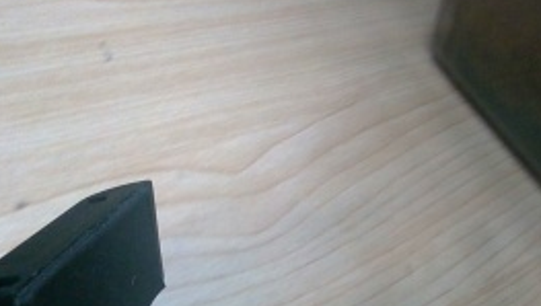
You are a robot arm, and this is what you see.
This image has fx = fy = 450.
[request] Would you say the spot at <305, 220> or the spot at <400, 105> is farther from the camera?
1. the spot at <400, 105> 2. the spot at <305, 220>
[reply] 1. the spot at <400, 105>
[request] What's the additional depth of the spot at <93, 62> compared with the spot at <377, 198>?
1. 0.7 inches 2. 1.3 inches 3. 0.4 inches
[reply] 2. 1.3 inches
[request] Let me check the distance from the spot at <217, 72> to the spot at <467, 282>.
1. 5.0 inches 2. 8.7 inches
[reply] 1. 5.0 inches
